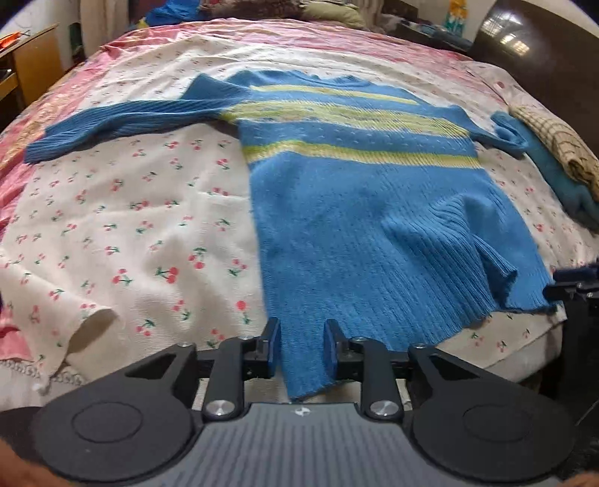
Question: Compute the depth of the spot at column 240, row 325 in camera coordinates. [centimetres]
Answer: I'd estimate 17.3 centimetres.

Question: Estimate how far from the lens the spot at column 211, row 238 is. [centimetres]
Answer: 19.8 centimetres.

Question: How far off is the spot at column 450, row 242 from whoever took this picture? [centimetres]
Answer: Maybe 21.0 centimetres.

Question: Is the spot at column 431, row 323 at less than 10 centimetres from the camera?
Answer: No.

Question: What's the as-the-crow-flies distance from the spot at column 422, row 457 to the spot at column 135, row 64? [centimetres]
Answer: roughly 72.3 centimetres

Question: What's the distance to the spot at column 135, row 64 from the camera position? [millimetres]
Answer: It's roughly 422 millimetres from the lens.

